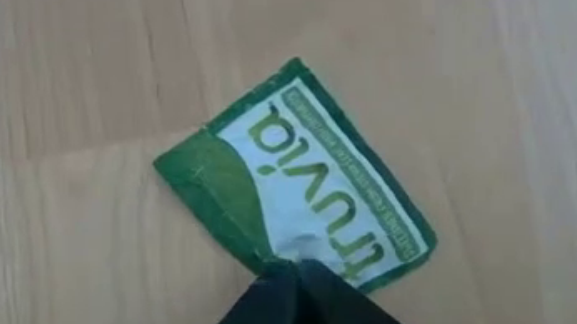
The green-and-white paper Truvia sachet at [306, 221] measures 0.043 metres across.
